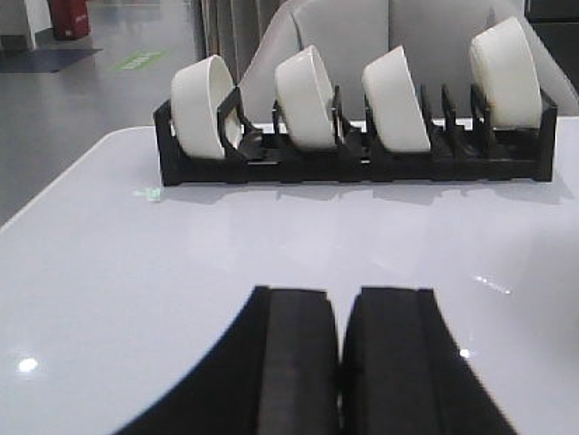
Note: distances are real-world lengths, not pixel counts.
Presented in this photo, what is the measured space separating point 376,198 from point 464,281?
17.4 centimetres

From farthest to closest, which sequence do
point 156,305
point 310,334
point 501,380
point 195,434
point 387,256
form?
point 387,256 > point 156,305 > point 501,380 > point 310,334 > point 195,434

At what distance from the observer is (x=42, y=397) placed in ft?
1.394

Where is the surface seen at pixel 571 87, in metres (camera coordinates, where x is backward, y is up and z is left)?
(-0.942, 0.183, -0.398)

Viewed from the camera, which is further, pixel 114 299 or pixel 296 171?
pixel 296 171

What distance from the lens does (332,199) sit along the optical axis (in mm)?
669

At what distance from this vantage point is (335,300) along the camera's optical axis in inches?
19.69

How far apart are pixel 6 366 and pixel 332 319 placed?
401 millimetres

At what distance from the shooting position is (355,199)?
665 millimetres

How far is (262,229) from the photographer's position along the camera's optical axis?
61.9cm

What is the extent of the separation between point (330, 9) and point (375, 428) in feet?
3.490

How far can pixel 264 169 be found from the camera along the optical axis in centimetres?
71.2

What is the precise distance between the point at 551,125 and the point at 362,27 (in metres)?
0.513

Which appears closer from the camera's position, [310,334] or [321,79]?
[310,334]

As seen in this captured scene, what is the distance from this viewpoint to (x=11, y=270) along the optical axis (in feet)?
1.893

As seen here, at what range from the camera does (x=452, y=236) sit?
1.909 feet

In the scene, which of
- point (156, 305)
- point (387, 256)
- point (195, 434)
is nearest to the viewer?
point (195, 434)

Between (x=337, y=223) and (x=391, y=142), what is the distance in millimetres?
123

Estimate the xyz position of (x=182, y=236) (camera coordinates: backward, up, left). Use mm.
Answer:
(-615, -16, 93)

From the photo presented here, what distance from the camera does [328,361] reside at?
9.7 cm

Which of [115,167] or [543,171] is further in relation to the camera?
[115,167]

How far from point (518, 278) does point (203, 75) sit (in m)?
0.379

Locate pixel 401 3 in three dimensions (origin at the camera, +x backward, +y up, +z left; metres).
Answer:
(-1.113, 0.354, -0.185)
